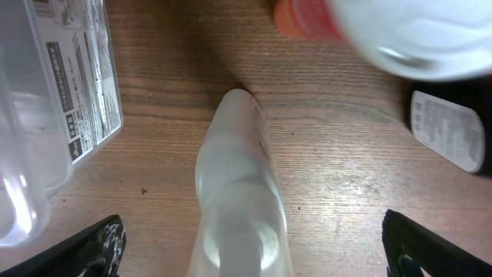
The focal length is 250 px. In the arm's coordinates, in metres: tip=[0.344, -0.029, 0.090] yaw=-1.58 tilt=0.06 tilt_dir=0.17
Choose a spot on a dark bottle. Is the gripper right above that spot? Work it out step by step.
Dark bottle: at (450, 106)
Going straight down, the gripper lands at: (245, 135)
Error right in the image ~ 0.109 m
Error up in the image ~ 0.034 m
Image right, in the arm's axes = (cos(yaw), sin(yaw)) = (cos(-1.58), sin(-1.58)) = (-0.009, -1.000)
Image up, in the arm's axes = (-sin(yaw), cos(yaw)) = (1.000, -0.009)
Move = error right * image right + error up * image up = 0.109 * (-0.009, -1.000) + 0.034 * (1.000, -0.009) = (0.033, -0.109) m
New position = tip + move = (0.344, -0.029) + (0.033, -0.109) = (0.377, -0.138) m
Length of the move = sqrt(0.033**2 + (-0.109)**2) = 0.114 m
Lined up (within 0.02 m)? 0.114 >= 0.02, so no
